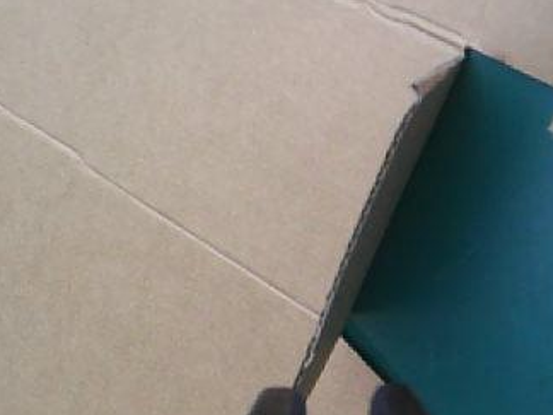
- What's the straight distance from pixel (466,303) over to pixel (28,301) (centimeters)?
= 19.2
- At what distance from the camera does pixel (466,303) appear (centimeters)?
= 25.8
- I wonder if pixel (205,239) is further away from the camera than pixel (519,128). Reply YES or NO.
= YES
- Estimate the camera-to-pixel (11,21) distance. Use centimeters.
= 34.5
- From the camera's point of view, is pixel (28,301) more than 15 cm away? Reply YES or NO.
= YES
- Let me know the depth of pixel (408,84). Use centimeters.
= 26.0
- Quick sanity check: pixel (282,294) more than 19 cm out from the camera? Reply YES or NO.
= YES
